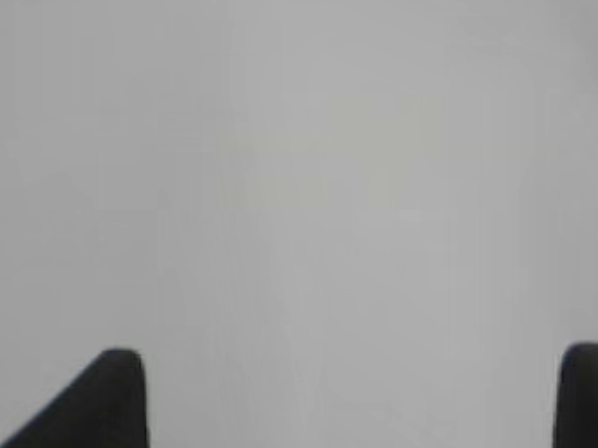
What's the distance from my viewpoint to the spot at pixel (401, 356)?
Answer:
40.9 cm
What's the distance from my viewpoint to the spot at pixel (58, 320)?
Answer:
43.3 cm
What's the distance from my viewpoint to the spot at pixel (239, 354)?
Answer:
41.6 cm
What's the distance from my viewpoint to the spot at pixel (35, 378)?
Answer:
41.6 cm
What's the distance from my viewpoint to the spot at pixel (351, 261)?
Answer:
44.2 cm
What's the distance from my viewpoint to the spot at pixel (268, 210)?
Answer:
46.4 cm
